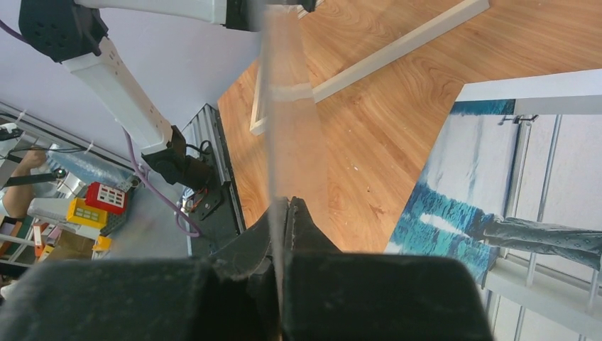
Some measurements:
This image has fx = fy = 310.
Q: Estimate the distance between the camera and point (x=260, y=253). Reply in plain English.
A: The camera is 0.080 metres from point (x=260, y=253).
Q: distance from camera to point (x=532, y=305)? Reply in plain English.
A: It's 0.222 metres away.
Q: Identify the one closer to the camera: point (x=495, y=47) or point (x=66, y=121). Reply in plain English.
A: Point (x=495, y=47) is nearer the lens.
Q: Please verify whether the lens is less than 1 metre from point (x=22, y=69). Answer yes or no.
A: Yes.
Q: Where along the depth axis is point (x=228, y=62), counting from the camera? Reply in plain English.
A: Approximately 0.839 metres.
Q: At what distance from the camera does point (x=473, y=124) appear? Reply in plain English.
A: Somewhere near 0.331 metres.
Q: I want to know how far point (x=260, y=253) is from point (x=532, y=305). Reply in plain English.
A: They're about 0.244 metres apart.
